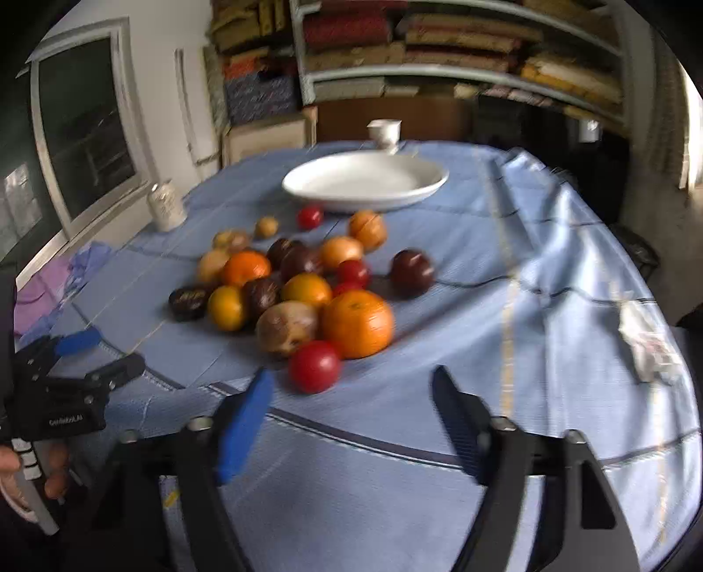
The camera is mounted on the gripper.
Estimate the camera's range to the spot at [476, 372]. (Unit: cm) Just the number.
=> 16.5
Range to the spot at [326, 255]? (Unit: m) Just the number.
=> 0.248
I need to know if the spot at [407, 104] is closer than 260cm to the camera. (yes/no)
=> yes
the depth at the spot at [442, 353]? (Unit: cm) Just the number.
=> 17.8
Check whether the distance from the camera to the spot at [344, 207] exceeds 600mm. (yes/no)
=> no
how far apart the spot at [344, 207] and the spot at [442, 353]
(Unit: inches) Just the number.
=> 8.7
